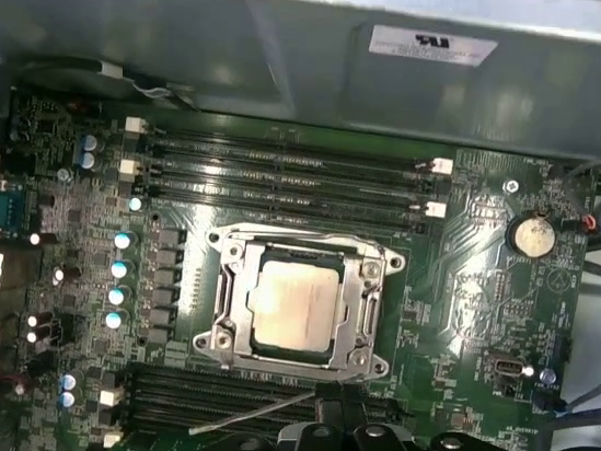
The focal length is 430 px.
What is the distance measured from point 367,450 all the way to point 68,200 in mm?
204

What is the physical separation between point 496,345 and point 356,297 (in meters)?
0.080

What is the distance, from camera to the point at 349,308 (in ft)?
0.718

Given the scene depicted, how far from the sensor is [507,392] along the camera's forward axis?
8.65 inches

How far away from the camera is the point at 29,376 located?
22.0 cm

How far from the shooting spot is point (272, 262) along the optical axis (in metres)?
0.220

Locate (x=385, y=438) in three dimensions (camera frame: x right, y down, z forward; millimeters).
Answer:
(22, 54, 108)

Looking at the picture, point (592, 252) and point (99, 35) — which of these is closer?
point (99, 35)

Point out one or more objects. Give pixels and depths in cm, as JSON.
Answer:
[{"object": "metal-framed socket", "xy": [228, 297], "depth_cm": 22.5}]

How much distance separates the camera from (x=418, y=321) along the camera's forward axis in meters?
0.225

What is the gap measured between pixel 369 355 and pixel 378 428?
0.111 m

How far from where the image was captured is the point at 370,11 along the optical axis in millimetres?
75

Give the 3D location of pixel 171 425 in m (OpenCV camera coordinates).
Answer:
(-0.069, 0.107, 0.229)

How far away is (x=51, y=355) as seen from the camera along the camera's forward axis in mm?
236

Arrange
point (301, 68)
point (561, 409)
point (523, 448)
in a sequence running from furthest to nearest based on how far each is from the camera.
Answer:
point (523, 448) → point (561, 409) → point (301, 68)

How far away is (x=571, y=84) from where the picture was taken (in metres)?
0.121

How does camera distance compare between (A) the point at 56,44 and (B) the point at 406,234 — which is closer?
(A) the point at 56,44

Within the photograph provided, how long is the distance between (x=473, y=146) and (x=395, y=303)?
0.091 m
